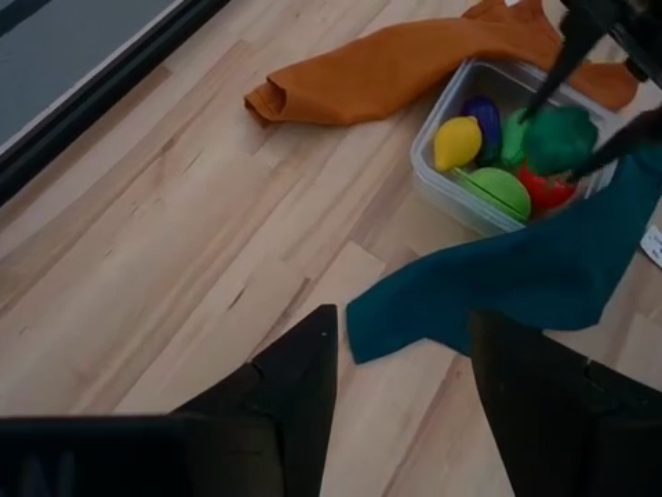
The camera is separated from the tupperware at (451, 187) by 36.5 cm.
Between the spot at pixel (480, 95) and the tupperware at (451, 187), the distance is 14.9 cm.
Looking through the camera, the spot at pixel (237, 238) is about 40.3 cm away.
